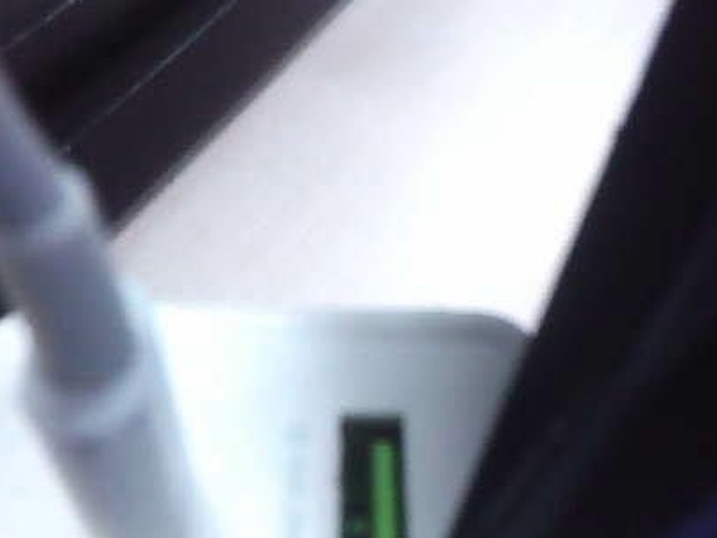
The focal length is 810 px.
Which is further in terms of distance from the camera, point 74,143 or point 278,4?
point 278,4

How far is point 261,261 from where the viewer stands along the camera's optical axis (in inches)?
7.43

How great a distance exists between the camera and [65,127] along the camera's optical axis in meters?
0.178

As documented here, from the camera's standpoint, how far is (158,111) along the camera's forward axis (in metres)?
0.195

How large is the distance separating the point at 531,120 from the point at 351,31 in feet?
0.194

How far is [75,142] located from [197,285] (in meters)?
0.040

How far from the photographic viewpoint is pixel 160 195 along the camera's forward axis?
0.199 meters

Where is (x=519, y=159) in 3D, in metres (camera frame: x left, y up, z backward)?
(-0.043, 0.029, -0.217)

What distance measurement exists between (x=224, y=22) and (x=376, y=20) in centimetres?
5.7

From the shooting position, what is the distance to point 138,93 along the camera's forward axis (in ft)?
0.619

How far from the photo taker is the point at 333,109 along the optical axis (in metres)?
0.221

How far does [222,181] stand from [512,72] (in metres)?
0.092

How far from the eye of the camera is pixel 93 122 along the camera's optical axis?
7.14 inches

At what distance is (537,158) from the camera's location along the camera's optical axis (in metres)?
0.217

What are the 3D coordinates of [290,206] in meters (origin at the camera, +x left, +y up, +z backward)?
(0.017, 0.015, -0.200)

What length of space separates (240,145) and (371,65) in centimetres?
4.8

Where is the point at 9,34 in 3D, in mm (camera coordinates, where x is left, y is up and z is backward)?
(68, 46, -164)

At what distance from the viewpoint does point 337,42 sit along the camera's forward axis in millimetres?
238
